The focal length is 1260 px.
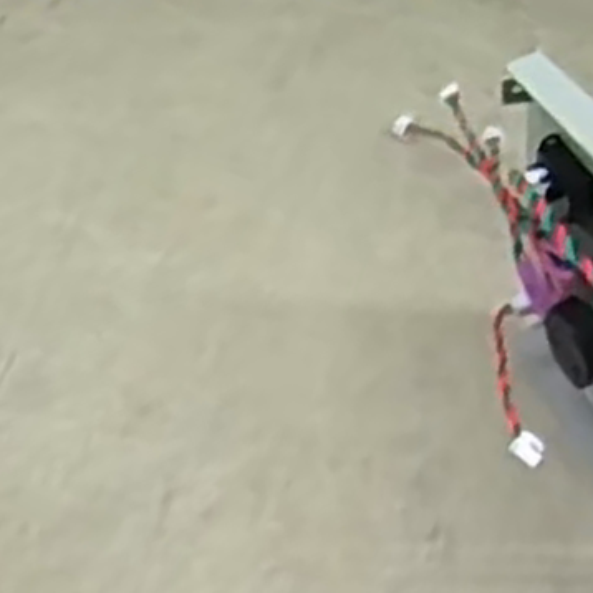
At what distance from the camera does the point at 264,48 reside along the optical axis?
0.623 m

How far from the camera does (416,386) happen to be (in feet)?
1.576

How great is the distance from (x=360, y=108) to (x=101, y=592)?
0.819 ft

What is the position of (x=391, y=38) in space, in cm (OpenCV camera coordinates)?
(4.7, -12.7, 61.6)

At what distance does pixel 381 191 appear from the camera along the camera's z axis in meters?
0.554

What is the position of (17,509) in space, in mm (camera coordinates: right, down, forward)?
(-100, 76, 479)

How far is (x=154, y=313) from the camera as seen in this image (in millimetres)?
526

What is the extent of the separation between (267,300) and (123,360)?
0.061 meters

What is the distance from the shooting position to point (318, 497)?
18.06 inches

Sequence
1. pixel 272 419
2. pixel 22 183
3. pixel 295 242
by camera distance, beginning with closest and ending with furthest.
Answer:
pixel 272 419 < pixel 295 242 < pixel 22 183

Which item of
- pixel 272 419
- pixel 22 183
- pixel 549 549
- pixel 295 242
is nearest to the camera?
pixel 549 549

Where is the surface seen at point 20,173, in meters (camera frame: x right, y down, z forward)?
(-0.128, -0.058, 0.598)

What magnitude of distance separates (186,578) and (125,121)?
245 mm

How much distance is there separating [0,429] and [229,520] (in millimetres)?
104

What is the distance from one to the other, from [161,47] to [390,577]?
317 millimetres

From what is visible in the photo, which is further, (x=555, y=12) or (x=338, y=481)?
(x=555, y=12)

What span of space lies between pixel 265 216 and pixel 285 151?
0.040 meters

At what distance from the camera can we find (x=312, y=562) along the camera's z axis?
0.442 meters

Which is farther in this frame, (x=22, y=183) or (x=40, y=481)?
(x=22, y=183)

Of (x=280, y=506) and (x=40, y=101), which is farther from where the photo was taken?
(x=40, y=101)

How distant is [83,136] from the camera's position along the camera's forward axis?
607 millimetres

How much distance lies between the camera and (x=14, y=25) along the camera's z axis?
0.675 metres

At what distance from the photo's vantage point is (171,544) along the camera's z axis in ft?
1.504
